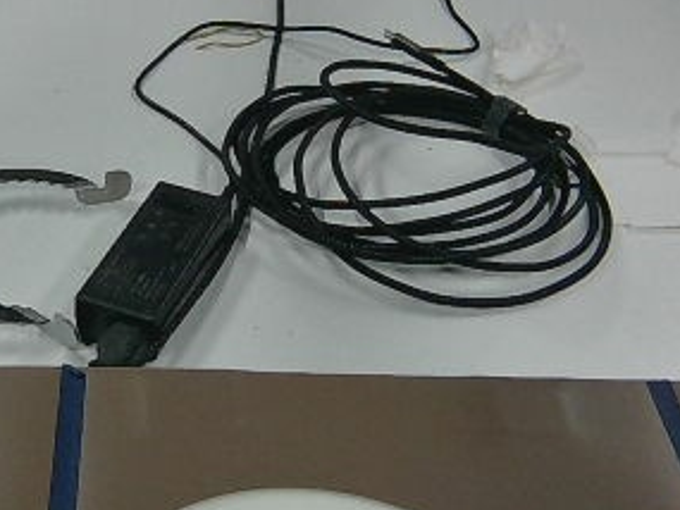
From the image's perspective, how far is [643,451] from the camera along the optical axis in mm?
445

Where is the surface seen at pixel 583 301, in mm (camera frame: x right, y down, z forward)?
(131, 25, 624)

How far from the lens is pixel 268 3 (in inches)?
33.43

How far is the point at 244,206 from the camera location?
2.101 feet

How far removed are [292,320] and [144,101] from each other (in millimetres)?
223

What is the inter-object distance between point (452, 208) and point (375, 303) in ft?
0.299

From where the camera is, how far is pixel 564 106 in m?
0.772

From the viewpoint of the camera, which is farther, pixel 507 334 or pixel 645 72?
pixel 645 72

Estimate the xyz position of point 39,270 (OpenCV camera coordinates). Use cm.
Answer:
(-16.4, 0.9, 59.2)

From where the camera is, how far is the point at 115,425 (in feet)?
1.384

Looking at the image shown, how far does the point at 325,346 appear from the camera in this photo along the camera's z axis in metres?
0.577

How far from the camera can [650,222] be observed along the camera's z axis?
68.3 centimetres

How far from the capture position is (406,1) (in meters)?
0.869

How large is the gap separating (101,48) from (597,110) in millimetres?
345

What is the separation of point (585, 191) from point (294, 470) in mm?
337

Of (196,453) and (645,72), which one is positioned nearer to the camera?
(196,453)

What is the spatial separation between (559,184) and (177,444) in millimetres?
351

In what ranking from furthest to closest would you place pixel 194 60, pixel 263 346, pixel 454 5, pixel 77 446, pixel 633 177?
pixel 454 5
pixel 194 60
pixel 633 177
pixel 263 346
pixel 77 446

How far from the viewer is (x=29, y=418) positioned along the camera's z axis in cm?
41.9

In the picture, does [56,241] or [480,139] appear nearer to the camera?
[56,241]

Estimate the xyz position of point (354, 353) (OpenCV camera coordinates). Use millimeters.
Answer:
(7, 51, 575)

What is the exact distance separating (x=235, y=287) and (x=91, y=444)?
0.198 metres

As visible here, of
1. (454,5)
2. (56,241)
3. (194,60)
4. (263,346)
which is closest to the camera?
(263,346)
